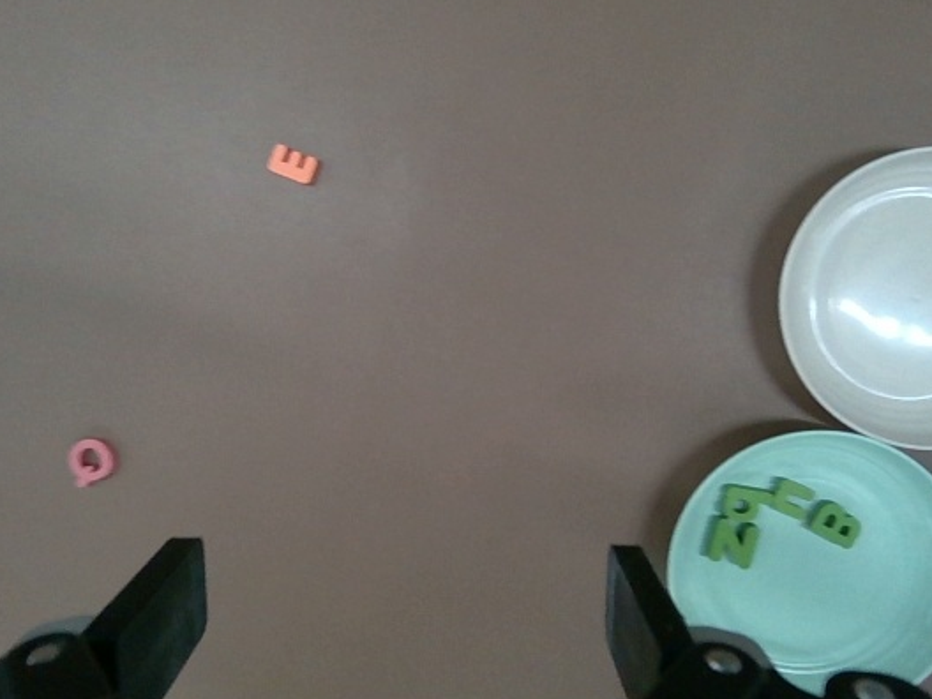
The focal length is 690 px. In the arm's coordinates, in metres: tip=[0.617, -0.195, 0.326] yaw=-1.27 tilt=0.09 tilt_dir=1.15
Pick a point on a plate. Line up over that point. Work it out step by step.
Plate: pixel (858, 579)
Going straight down, the gripper lands at: (468, 391)
Offset right in the picture ≈ 0.271 m
Offset up in the picture ≈ -0.134 m
Picture right, in the arm's axes = (cos(yaw), sin(yaw)) = (cos(-1.27), sin(-1.27)) = (0.296, -0.955)
Picture up, in the arm's axes = (-sin(yaw), cos(yaw)) = (0.955, 0.296)
Move = offset right * picture right + offset up * picture up = 0.271 * (0.296, -0.955) + (-0.134) * (0.955, 0.296) = (-0.048, -0.298) m
Goal = tip + move = (0.617, -0.195) + (-0.048, -0.298) = (0.569, -0.493) m
Length of the move = sqrt((-0.048)^2 + (-0.298)^2) = 0.302 m
Lined up already (within 0.02 m)? 0.302 >= 0.02, so no
